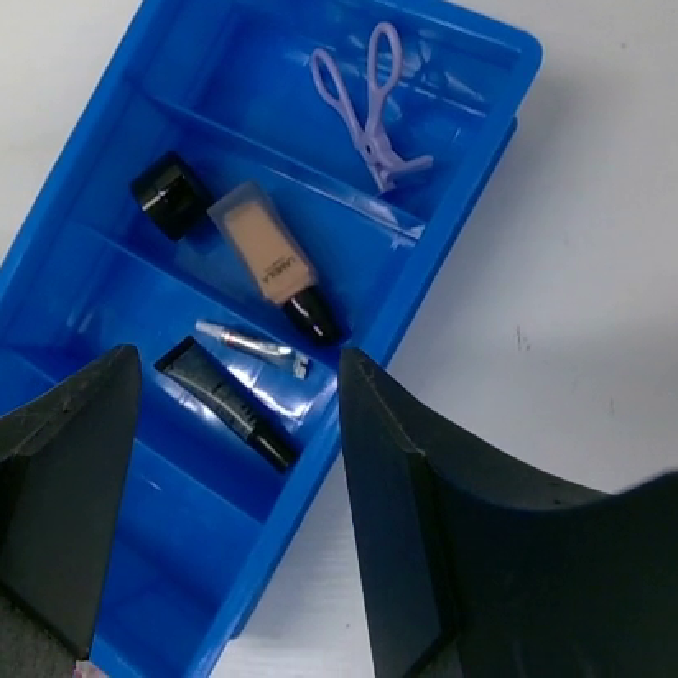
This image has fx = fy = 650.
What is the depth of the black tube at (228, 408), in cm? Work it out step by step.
Actual span ≈ 2.3 cm
Endpoints: (219, 419), (245, 390)
Span in pixels = √((245 - 219)² + (419 - 390)²) = 39 px
Depth = focal length × actual span / span in pixels = 650 × 2.3 / 39 = 38.3 cm
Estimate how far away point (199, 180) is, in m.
0.390
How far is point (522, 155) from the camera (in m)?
0.355
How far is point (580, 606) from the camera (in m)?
0.043
